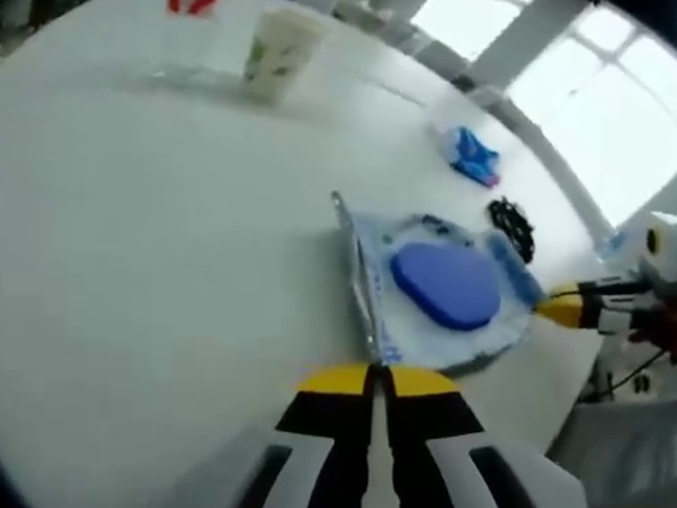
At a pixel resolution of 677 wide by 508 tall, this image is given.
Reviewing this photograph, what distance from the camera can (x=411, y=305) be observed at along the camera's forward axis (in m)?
0.169

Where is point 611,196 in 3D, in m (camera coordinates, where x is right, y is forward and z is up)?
(2.101, 1.396, 0.441)

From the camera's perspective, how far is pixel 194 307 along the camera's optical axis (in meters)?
0.114

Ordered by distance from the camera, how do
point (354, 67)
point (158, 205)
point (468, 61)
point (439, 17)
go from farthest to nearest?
point (439, 17)
point (468, 61)
point (354, 67)
point (158, 205)

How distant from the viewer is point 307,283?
5.94 inches

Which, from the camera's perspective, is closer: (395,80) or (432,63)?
(395,80)

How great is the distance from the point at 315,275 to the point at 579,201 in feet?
8.057

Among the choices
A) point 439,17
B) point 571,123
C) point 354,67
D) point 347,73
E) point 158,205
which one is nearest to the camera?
point 158,205

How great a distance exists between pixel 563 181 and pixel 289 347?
2539mm

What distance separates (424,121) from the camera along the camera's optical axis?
42.9 centimetres

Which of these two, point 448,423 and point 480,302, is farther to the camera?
point 480,302

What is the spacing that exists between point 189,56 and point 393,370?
1.083 ft

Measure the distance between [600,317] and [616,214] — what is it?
2.272 m

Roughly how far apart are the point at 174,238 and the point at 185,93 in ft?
0.469

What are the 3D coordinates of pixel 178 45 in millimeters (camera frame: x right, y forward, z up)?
(-192, 216, 228)

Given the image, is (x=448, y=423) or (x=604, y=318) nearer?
(x=448, y=423)

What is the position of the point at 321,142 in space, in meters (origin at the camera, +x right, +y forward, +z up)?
(-0.017, 0.232, 0.095)

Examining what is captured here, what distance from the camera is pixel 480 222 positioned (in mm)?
312

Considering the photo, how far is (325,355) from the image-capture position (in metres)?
0.132

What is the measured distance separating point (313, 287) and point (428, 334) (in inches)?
2.87

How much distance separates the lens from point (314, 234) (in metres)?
0.172

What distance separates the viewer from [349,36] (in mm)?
602

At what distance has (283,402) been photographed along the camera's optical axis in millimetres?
110
